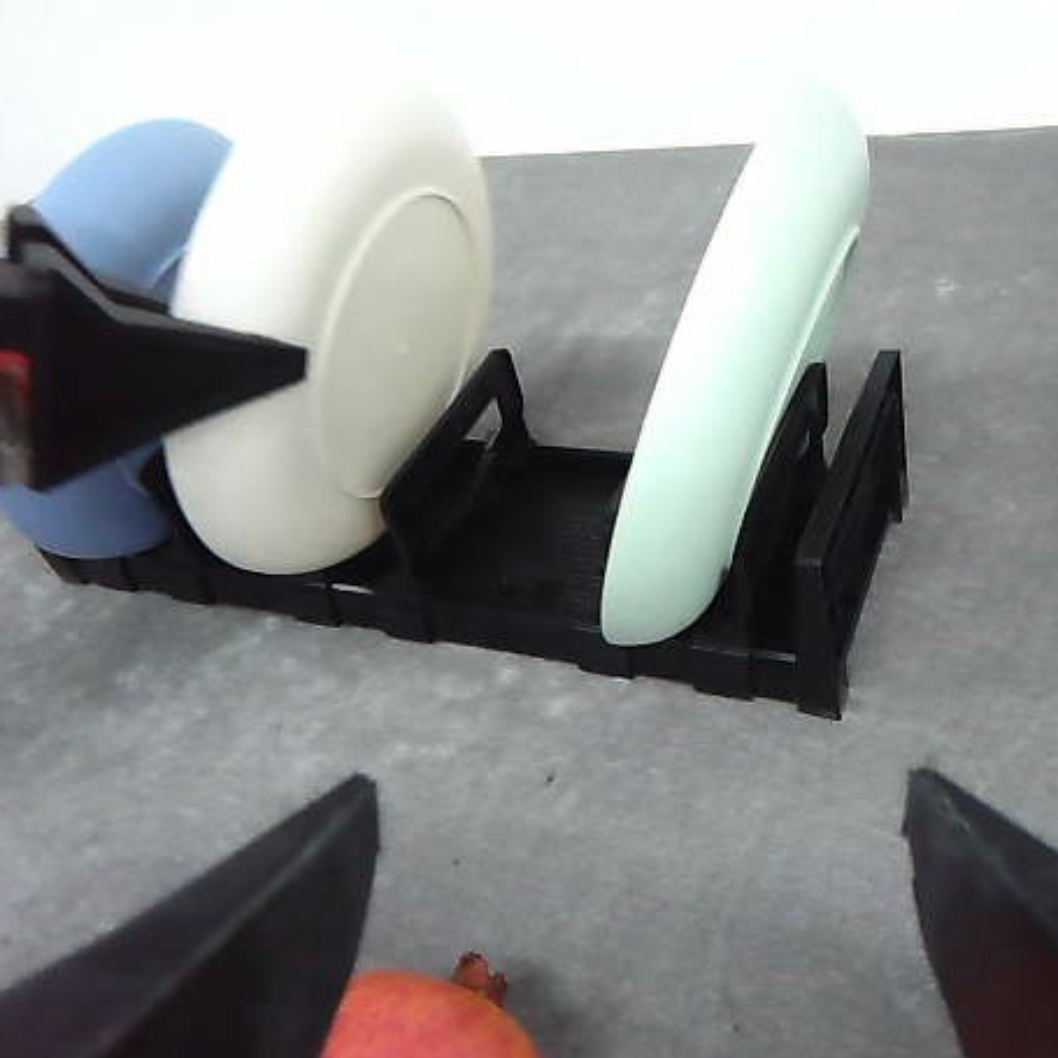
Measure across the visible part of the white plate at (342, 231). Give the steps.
True size: about 17.8 cm
Opposite edges: (250, 569), (401, 78)
Size in pixels = sqrt((401 - 250)^2 + (569 - 78)^2) = 514 px
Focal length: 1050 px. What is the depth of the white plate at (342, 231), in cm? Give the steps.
Distance = focal length * true size / size in pixels = 1050 * 17.8 / 514 = 36.4 cm
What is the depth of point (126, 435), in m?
0.314
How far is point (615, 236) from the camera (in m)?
0.669
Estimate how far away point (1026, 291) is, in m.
0.533
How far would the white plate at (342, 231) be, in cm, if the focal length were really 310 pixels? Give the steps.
Distance = focal length * true size / size in pixels = 310 * 17.8 / 514 = 10.7 cm
